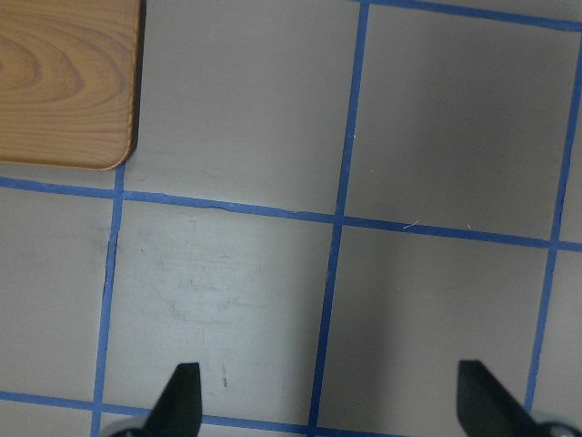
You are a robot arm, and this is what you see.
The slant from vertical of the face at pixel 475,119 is 90 degrees.
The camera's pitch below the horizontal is 87 degrees.
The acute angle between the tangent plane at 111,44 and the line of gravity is 90 degrees.
